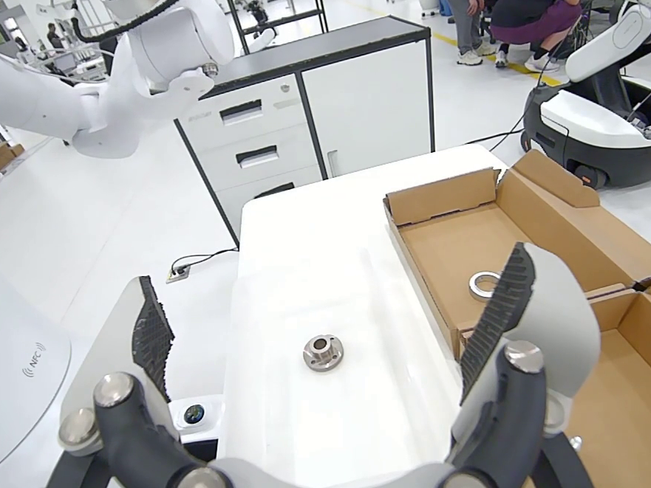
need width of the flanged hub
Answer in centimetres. 5.5
